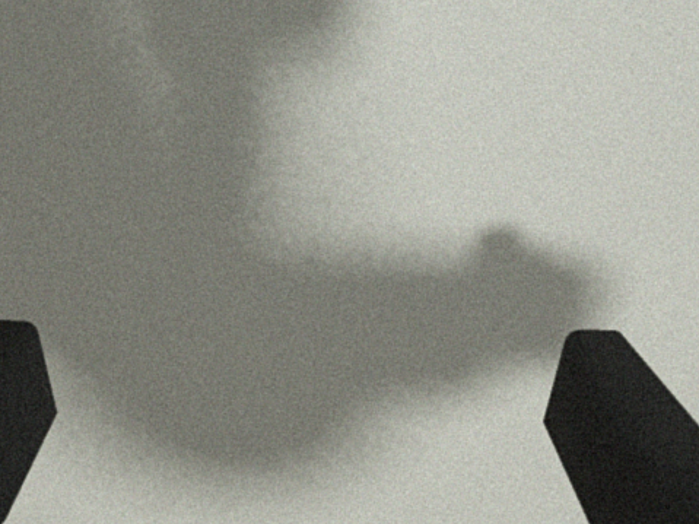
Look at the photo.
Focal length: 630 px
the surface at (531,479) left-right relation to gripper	right
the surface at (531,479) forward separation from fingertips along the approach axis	4.6 centimeters
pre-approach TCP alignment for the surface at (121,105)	left by 3.5 centimeters, then up by 2.8 centimeters
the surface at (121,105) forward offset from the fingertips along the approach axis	4.6 centimeters
